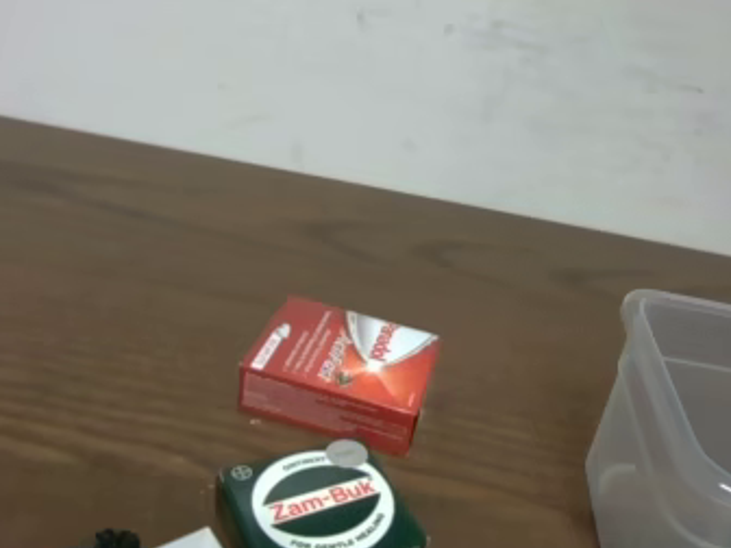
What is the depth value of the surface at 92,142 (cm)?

60.5 cm

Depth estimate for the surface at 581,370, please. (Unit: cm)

42.8 cm

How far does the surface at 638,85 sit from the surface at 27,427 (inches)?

19.1 in

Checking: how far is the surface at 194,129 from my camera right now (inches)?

24.1 in

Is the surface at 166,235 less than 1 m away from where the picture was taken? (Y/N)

Y

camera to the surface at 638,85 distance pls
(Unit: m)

0.557 m

